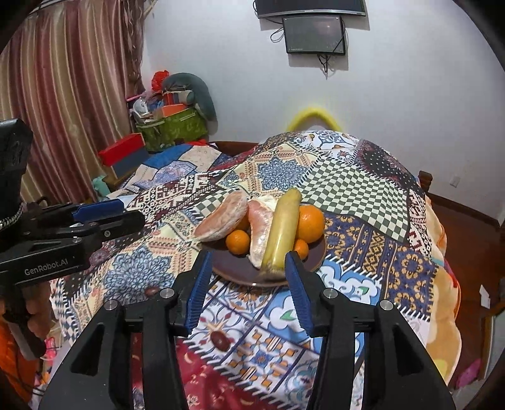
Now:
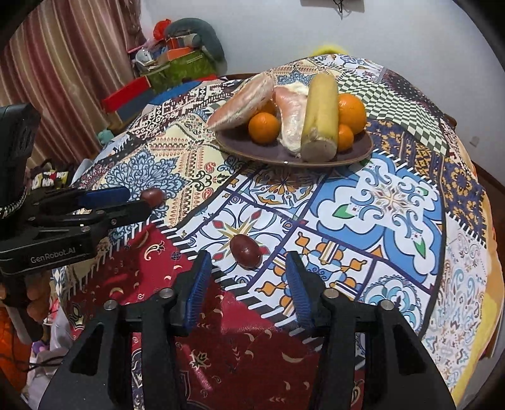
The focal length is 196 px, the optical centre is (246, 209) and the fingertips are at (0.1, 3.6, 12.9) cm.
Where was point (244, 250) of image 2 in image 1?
[218, 341]
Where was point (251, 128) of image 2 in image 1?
[227, 243]
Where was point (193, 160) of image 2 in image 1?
[183, 263]
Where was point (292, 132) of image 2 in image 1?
[258, 250]
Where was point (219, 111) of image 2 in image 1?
[203, 225]
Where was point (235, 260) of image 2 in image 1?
[213, 345]
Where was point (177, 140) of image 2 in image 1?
[170, 240]
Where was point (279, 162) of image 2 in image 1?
[244, 283]
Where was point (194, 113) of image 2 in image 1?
[184, 213]
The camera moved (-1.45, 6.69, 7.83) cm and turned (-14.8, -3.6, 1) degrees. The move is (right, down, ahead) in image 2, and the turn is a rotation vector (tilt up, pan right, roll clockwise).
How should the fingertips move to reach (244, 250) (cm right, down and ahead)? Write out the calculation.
Match in image 1: (218, 341)
Lens distortion: too large to triangulate
Depth ~ 13.3 cm
Right of the camera = (x - centre x) * depth / focal length = (244 - 246) * 13.3 / 196 = -0.1 cm
Down from the camera = (y - centre y) * depth / focal length = (250 - 209) * 13.3 / 196 = 2.8 cm
From the fingertips = (right, down, depth) - fingertips = (-0.1, 2.8, 13.3) - (0.1, 3.6, 12.9) = (-0.2, -0.8, 0.4) cm
Would the fingertips close on that exact spot? maybe
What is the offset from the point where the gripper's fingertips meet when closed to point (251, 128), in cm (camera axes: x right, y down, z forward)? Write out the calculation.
Match in image 1: (227, 243)
Lens distortion: too large to triangulate
Depth ~ 20.6 cm
Right of the camera ~ 0.5 cm
Down from the camera ~ -9.0 cm
From the fingertips = (right, down, depth) - fingertips = (0.5, -9.0, 20.6) - (0.1, 3.6, 12.9) = (0.4, -12.6, 7.7) cm
Would the fingertips close on that exact spot? no
